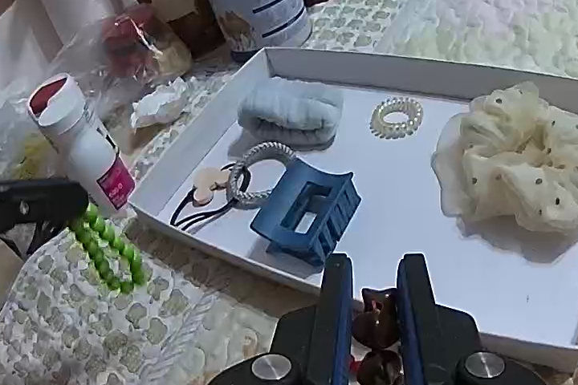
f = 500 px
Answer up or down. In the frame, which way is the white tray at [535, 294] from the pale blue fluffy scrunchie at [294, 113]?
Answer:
Down
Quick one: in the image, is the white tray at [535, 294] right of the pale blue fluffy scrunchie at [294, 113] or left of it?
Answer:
Right
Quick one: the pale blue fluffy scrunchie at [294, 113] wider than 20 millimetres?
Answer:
Yes
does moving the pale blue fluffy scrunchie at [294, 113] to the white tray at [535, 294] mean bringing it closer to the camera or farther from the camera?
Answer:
Closer
